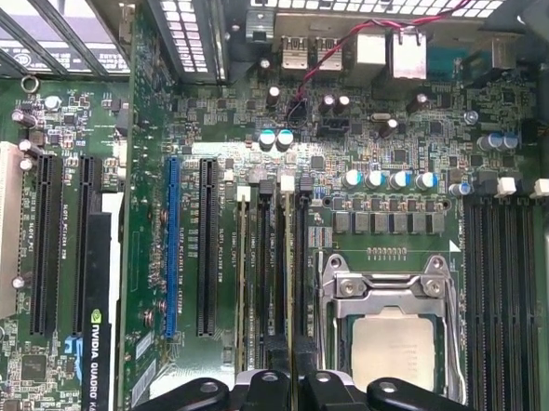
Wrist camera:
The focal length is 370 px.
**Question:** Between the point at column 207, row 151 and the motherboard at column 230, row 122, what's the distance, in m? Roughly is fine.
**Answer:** 0.02 m.

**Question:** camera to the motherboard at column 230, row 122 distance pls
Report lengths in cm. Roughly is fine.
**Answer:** 20 cm.

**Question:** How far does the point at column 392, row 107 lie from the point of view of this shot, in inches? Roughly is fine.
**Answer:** 8 in.

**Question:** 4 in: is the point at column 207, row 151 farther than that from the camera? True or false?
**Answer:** True.

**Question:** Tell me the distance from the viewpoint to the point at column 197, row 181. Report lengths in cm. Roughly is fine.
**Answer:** 20 cm.

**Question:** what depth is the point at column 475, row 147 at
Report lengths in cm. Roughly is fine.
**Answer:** 21 cm.

